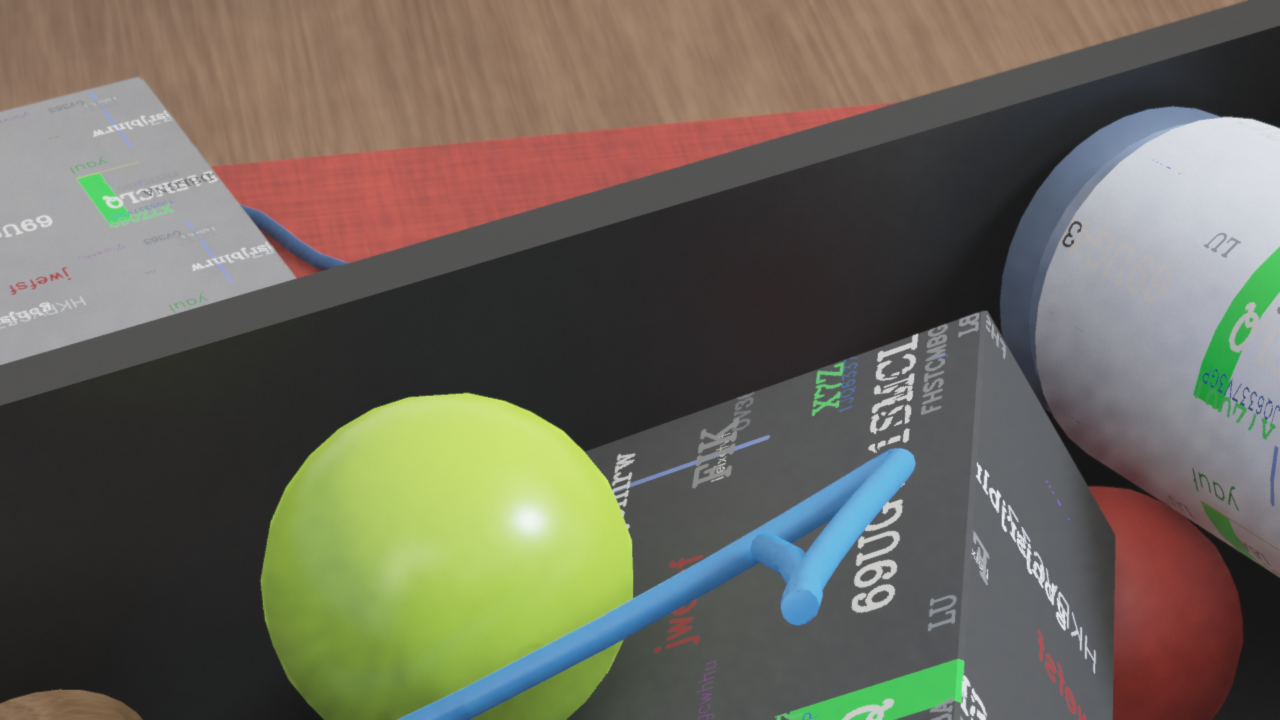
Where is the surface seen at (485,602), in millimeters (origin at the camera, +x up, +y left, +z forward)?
(-41, 26, 615)

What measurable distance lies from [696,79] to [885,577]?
2.04 metres

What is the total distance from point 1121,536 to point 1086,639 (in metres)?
0.05

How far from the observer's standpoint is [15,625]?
0.69 metres

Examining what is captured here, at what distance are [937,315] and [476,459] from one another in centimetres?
17.9

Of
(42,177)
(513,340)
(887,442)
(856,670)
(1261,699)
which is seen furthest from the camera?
(42,177)

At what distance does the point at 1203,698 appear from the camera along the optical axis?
0.73 m

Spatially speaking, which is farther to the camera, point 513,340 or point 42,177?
point 42,177

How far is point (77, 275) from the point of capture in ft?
2.77

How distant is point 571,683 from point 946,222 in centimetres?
17.2

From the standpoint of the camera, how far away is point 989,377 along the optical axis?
0.68m

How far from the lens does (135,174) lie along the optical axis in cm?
87.9

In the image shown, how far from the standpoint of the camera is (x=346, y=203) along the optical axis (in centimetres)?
92.8

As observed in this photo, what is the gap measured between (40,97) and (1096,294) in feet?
6.51

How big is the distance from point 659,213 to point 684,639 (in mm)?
101

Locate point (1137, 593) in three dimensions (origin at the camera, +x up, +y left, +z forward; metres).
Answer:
(-0.047, -0.099, 0.720)

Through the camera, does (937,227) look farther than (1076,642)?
Yes

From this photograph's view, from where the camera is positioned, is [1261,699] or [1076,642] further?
[1261,699]

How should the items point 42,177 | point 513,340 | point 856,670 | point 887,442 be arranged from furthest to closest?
point 42,177 > point 513,340 > point 887,442 > point 856,670

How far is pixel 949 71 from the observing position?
268.6cm

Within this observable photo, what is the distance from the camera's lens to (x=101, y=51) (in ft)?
8.81

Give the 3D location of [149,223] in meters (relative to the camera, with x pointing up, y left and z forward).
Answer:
(0.033, 0.117, 0.862)

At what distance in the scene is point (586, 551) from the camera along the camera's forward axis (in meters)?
0.62
